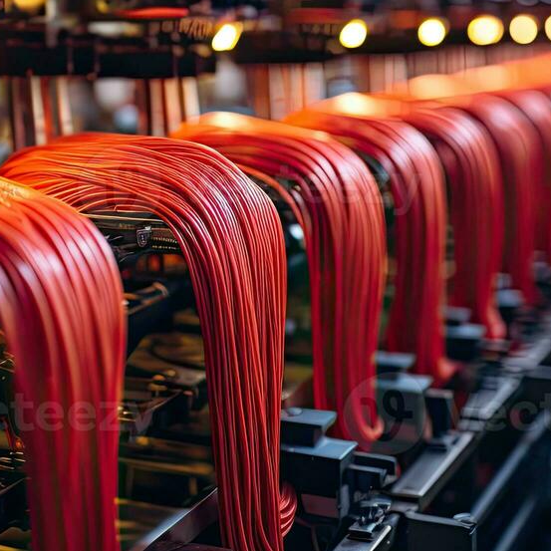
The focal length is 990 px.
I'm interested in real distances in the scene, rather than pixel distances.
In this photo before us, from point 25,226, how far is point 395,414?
95cm

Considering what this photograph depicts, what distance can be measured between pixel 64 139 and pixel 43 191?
0.25m

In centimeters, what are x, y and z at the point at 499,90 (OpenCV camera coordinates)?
(66, -54, 294)

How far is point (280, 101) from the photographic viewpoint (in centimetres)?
323

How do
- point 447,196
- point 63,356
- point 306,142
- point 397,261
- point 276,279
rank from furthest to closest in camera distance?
point 447,196 > point 397,261 > point 306,142 > point 276,279 > point 63,356

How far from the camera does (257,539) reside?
1.30 metres

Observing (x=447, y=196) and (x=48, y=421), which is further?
(x=447, y=196)

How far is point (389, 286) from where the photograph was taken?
9.13 ft

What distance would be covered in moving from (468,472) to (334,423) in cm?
47

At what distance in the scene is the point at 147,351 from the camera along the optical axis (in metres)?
1.90

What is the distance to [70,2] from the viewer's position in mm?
1933

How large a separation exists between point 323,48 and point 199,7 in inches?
27.6

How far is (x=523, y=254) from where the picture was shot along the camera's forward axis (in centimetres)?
262

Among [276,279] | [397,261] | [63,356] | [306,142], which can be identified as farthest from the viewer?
[397,261]

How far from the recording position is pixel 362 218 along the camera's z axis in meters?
1.62

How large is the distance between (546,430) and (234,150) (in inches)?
55.5

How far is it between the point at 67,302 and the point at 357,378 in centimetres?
82

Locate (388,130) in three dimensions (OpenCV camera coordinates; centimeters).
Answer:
(22, -28, 193)

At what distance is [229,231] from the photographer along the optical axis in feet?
3.99

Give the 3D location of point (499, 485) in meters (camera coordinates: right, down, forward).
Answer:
(0.48, 0.45, 2.19)

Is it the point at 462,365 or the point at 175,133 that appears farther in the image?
the point at 462,365

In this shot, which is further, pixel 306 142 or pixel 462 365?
pixel 462 365

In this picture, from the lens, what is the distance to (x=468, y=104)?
245 cm
